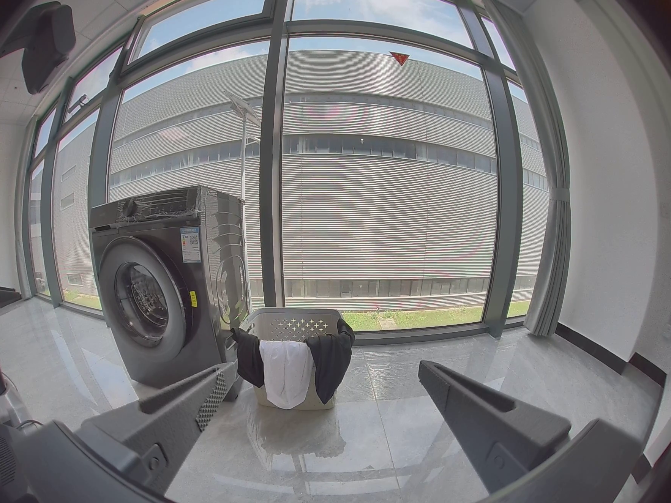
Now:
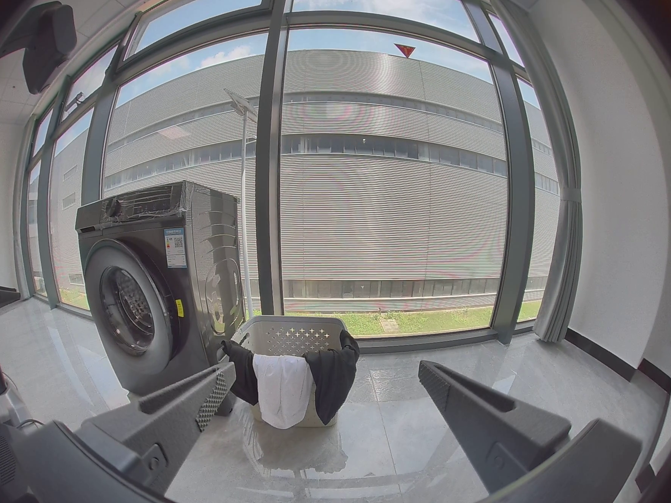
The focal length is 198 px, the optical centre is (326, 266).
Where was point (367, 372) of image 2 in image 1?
[363, 361]
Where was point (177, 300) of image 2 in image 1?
[191, 291]
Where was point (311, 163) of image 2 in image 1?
[310, 163]
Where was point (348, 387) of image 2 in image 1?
[344, 368]
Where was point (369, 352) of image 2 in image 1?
[366, 344]
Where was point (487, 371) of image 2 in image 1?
[478, 362]
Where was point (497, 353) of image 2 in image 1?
[487, 346]
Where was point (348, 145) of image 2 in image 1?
[346, 146]
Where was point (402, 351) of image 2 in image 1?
[397, 343]
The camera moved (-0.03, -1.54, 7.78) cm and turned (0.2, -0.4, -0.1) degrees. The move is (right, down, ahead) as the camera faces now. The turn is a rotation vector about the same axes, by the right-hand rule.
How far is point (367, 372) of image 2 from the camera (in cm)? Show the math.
Match in image 1: (363, 361)
Lens distortion: too large to triangulate
Depth by eye ≈ 93.9 cm
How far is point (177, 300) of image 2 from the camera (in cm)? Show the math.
Match in image 1: (191, 291)
Lens distortion: too large to triangulate
Depth by eye ≈ 50.5 cm
